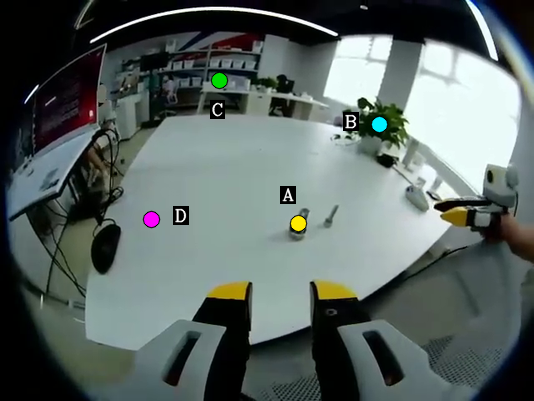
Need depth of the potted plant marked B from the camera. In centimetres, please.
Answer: 80.6
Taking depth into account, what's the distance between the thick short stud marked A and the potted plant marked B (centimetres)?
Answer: 85.9
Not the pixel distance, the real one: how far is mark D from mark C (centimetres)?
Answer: 535.9
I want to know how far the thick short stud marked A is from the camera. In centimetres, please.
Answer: 33.8
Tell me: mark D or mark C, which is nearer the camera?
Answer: mark D
